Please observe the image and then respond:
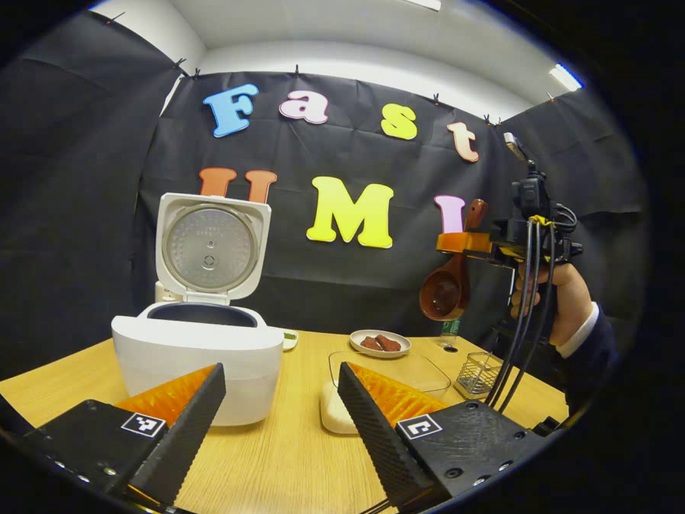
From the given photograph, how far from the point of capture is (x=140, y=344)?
0.17 metres

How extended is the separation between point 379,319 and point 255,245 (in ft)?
2.10

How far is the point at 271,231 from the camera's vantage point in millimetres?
877

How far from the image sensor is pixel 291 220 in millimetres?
896

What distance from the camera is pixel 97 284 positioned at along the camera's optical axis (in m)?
0.53

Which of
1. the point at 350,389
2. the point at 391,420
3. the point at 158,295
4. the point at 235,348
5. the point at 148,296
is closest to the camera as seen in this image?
the point at 391,420

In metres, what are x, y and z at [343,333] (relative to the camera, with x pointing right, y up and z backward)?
(0.012, -0.334, -0.911)

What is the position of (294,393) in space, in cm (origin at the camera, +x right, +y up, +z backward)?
(-7.7, -29.0, -38.7)

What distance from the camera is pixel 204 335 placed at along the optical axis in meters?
0.23

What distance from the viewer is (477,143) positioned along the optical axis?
39.42 inches

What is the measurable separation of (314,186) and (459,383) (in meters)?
0.89

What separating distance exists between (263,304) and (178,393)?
0.81m

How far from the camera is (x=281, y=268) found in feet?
2.87

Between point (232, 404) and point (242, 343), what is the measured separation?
10.3 cm

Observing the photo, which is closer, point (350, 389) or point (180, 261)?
point (350, 389)

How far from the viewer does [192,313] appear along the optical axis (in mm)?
406

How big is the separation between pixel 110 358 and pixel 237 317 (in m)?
0.31

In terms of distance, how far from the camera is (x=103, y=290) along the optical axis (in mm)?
559

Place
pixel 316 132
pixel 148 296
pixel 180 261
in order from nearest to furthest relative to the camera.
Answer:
pixel 180 261
pixel 148 296
pixel 316 132

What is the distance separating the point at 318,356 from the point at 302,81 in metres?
1.32

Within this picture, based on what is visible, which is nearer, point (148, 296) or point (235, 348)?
point (235, 348)

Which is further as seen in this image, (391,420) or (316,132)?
(316,132)

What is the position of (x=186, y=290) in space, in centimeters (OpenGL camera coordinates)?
(-31.8, -7.9, -42.7)
